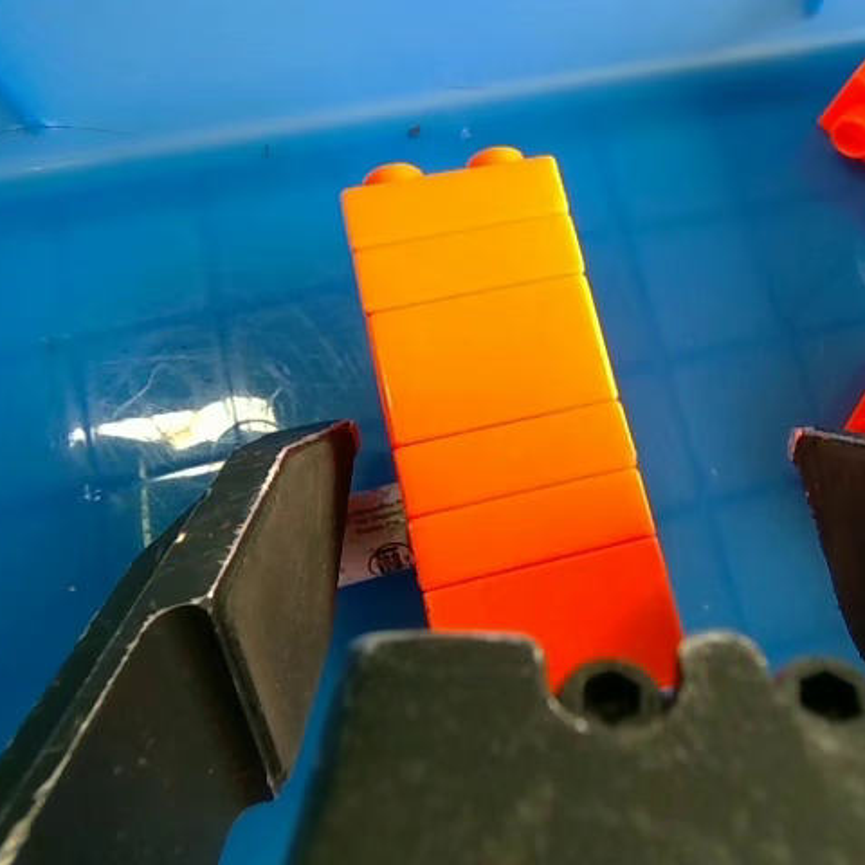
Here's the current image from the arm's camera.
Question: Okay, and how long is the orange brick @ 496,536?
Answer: 3.1 centimeters

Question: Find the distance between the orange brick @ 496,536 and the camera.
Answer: 9.1 centimeters

